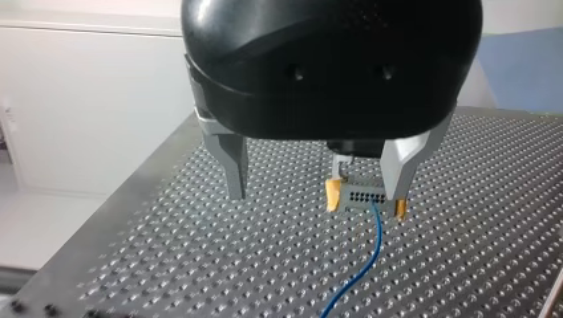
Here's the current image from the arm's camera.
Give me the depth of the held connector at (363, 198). 32.9 cm
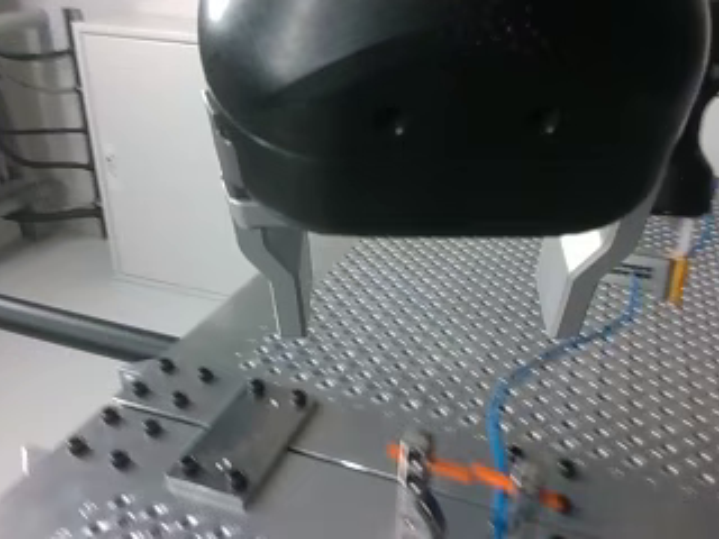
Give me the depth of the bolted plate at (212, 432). 40.9 cm
